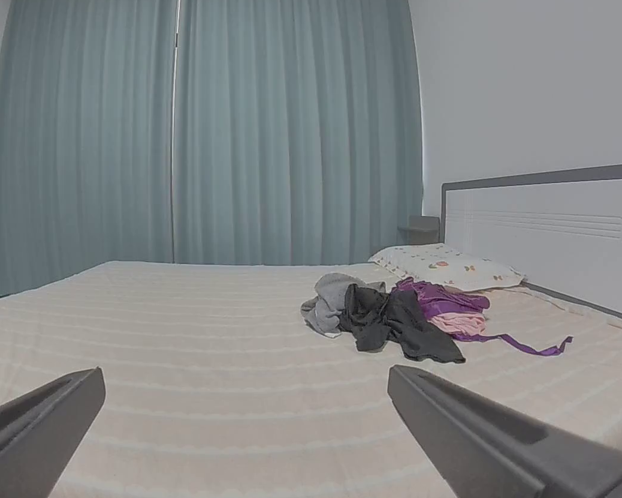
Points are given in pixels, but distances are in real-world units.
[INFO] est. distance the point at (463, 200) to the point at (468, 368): 1.204 m
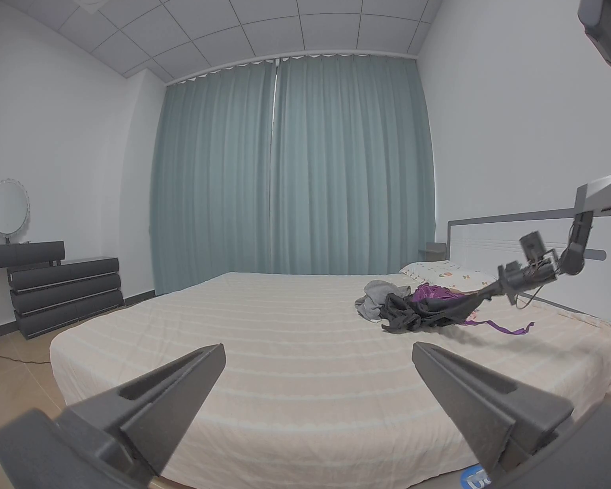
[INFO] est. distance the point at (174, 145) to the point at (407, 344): 2.963 m
